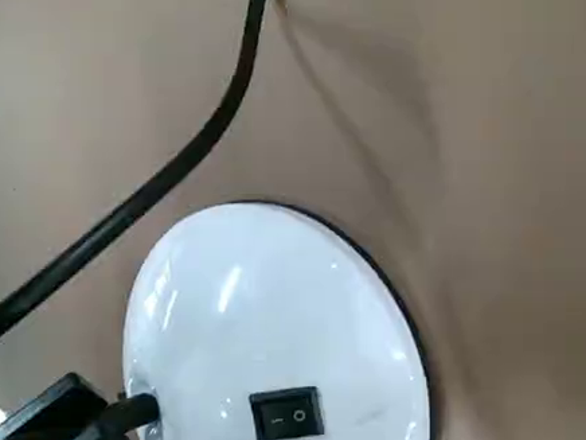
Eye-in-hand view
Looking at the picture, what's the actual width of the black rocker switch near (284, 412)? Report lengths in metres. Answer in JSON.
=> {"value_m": 0.015}
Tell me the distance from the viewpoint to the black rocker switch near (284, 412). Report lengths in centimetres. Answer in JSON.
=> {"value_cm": 16.8}
